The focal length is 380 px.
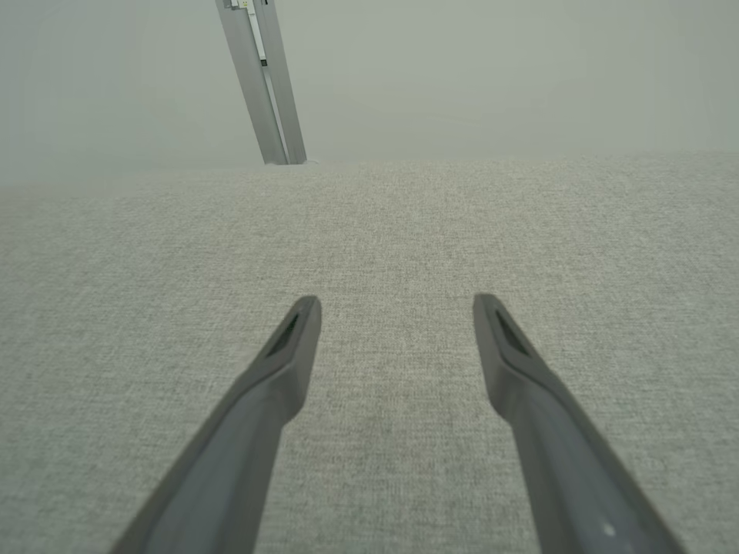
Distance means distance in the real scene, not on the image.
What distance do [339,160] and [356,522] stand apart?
1.997ft

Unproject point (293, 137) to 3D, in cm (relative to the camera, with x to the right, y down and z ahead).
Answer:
(-12.5, -23.3, 63.6)

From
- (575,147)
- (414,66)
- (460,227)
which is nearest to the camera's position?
(460,227)

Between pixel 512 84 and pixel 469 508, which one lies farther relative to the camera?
pixel 512 84

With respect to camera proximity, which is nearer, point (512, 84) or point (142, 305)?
point (142, 305)

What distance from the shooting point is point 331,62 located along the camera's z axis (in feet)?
1.823

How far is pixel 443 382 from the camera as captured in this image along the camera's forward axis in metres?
0.143

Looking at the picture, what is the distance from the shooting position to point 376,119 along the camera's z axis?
602mm

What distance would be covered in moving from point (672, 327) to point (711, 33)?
0.593 m

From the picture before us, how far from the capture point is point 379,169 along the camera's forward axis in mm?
310

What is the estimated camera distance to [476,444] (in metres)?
0.125

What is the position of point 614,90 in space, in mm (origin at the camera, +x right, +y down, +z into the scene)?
(362, -276, 540)

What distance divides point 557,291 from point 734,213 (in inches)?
5.80

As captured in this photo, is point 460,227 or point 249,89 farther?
point 249,89

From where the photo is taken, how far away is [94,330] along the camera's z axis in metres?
0.182

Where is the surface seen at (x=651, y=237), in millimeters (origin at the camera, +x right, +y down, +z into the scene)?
(156, -22, 203)

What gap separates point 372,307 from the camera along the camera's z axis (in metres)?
0.177

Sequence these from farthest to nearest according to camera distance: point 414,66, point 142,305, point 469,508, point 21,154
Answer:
point 21,154 → point 414,66 → point 142,305 → point 469,508

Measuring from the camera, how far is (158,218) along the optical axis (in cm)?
26.5

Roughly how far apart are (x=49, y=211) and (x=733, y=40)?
2.711 ft

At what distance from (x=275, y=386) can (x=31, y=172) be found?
900mm

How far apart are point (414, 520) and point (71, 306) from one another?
19.6cm

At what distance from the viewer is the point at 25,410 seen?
15.2 cm
